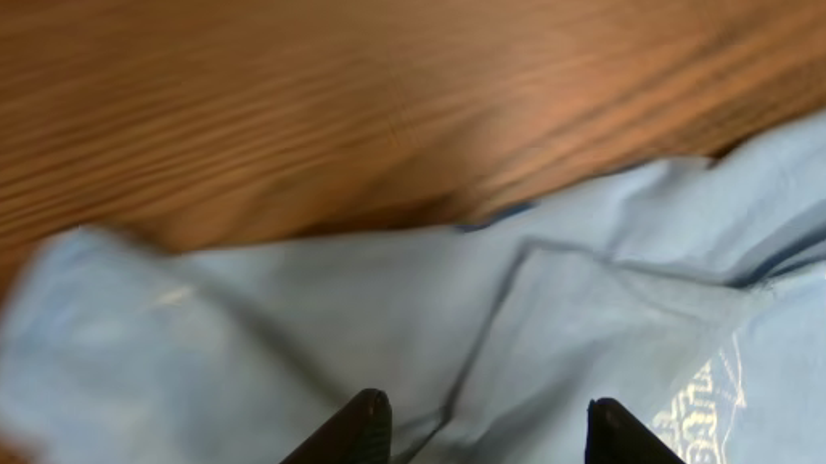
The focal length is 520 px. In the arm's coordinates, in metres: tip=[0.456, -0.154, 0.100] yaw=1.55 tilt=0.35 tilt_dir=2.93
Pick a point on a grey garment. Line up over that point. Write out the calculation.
Grey garment: at (174, 362)
Where the gripper would land: (470, 286)
Error right in the image ≈ -0.113 m
Error up in the image ≈ -0.029 m
Image right, in the arm's axes = (cos(yaw), sin(yaw)) = (cos(1.55), sin(1.55)) = (0.021, 1.000)
Image up, in the arm's axes = (-sin(yaw), cos(yaw)) = (-1.000, 0.021)
Move = error right × image right + error up × image up = -0.113 × (0.021, 1.000) + (-0.029) × (-1.000, 0.021) = (0.027, -0.114) m
Goal = tip + move = (0.456, -0.154) + (0.027, -0.114) = (0.483, -0.268) m
Length of the move = √(0.027² + (-0.114)²) = 0.117 m
Lined up before the move (within 0.02 m)? 0.117 ≥ 0.02, so no
